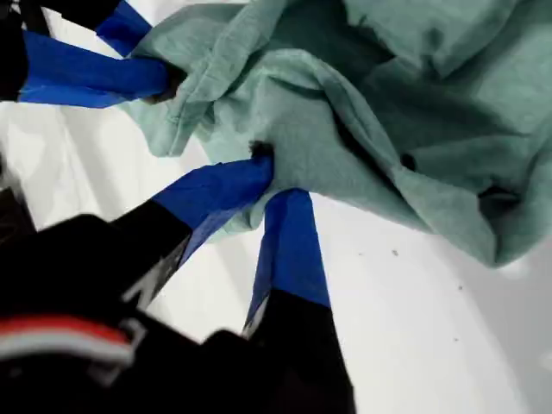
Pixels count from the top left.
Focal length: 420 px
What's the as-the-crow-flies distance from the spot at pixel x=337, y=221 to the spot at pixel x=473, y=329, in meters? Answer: Close to 0.096 meters.
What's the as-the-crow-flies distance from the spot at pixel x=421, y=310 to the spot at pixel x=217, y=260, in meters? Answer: Close to 0.185 meters.
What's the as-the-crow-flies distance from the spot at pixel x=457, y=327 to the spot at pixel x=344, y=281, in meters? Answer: Close to 0.072 meters.
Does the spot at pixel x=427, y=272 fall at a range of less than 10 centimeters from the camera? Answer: no
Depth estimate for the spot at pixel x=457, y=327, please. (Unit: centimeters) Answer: Somewhere near 23.3 centimeters.
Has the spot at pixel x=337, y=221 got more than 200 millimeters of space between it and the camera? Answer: yes
